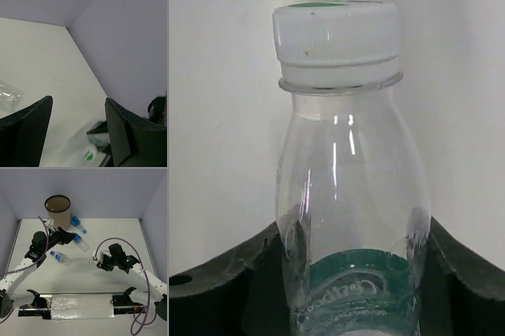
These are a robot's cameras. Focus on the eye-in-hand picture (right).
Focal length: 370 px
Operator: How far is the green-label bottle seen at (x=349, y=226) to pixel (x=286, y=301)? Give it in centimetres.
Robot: 3.0
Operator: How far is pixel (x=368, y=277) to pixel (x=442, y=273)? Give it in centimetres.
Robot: 4.0
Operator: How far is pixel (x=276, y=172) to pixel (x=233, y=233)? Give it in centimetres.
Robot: 5.3
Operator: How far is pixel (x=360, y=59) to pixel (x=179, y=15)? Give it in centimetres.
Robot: 20.7
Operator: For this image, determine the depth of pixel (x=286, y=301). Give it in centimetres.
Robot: 11.5
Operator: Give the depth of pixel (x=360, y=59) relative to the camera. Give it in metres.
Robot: 0.095
